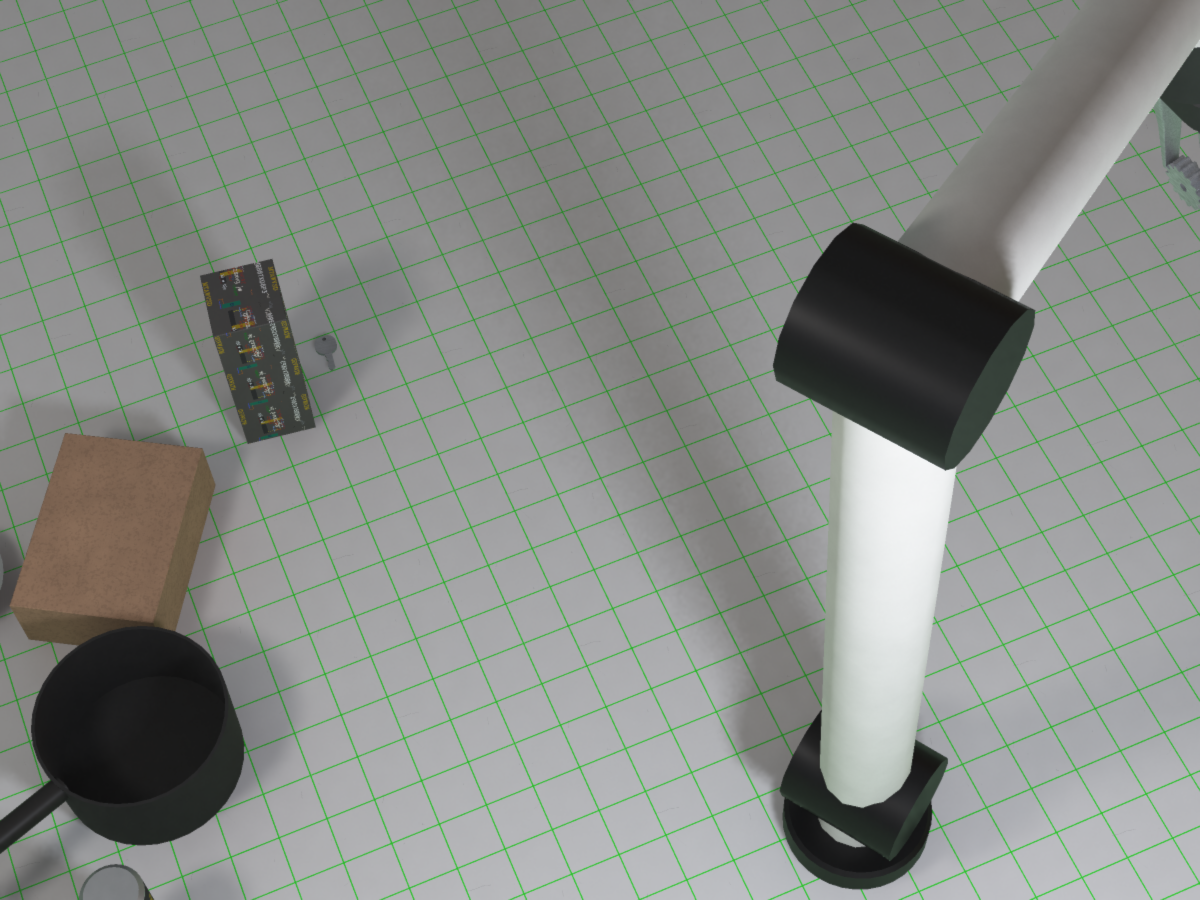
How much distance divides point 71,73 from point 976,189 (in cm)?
142.7

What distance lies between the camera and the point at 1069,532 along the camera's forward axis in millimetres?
2031

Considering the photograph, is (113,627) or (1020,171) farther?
(113,627)

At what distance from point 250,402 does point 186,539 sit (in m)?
0.145

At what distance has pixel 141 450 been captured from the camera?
2.027 meters

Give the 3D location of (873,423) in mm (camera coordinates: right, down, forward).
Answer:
(145, -14, 1145)

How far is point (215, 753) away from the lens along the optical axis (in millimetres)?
1840

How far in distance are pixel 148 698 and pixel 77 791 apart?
0.105 metres

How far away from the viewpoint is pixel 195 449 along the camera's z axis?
2.025 m

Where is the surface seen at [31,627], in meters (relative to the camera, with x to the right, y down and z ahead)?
(-0.521, 0.163, 1.980)

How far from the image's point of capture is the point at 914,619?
142.0cm

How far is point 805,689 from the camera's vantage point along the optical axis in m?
1.955

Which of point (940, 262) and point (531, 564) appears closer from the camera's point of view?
point (940, 262)

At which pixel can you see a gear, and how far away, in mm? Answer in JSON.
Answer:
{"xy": [1185, 180], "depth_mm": 1756}

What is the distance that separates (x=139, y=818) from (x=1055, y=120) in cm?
101.3

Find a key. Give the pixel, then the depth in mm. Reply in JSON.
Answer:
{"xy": [326, 349], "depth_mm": 2160}

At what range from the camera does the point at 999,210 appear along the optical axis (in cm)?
119.4

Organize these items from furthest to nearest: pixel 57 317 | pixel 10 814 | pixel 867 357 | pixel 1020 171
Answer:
pixel 57 317 > pixel 10 814 > pixel 1020 171 > pixel 867 357

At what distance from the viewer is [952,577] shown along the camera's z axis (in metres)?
2.010
